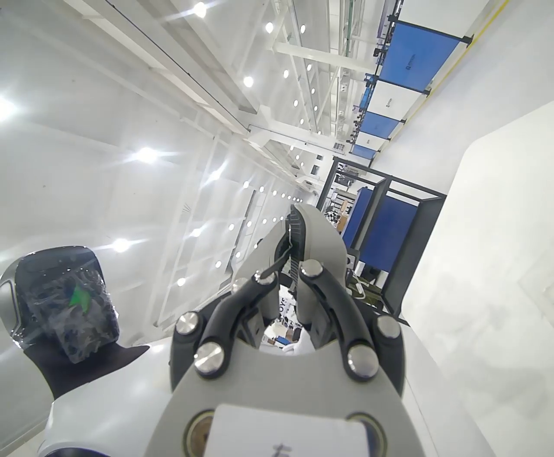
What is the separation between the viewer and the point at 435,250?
2.066 ft

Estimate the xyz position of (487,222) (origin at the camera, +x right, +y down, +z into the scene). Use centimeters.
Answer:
(46.3, 0.6, 46.1)

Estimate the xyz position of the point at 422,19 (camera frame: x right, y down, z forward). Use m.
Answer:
(1.967, -2.911, 2.761)

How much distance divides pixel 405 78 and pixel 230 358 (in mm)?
5276

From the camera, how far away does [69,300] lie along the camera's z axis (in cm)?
33.2

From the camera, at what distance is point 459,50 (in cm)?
296.4

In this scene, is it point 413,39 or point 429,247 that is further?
point 413,39

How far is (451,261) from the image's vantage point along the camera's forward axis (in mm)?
534

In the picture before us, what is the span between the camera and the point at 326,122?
6665mm

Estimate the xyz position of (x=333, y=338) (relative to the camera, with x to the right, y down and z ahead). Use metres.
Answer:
(0.017, 0.042, 0.072)

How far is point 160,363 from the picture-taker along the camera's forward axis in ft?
1.05

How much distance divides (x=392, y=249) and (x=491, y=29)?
319.6 cm

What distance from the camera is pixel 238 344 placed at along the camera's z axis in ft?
0.21

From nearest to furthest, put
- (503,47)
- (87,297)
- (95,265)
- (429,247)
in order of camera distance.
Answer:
1. (87,297)
2. (95,265)
3. (429,247)
4. (503,47)

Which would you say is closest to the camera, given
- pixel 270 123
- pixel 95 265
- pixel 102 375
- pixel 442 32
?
pixel 102 375

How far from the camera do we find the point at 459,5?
236.0 cm

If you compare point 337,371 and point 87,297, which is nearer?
point 337,371

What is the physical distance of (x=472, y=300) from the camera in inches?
16.31

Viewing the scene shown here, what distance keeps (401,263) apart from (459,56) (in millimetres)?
3803

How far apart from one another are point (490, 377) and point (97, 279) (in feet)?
2.43

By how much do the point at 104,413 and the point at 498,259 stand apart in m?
0.71

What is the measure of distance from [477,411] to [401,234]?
1.52m

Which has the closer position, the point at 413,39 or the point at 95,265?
the point at 95,265
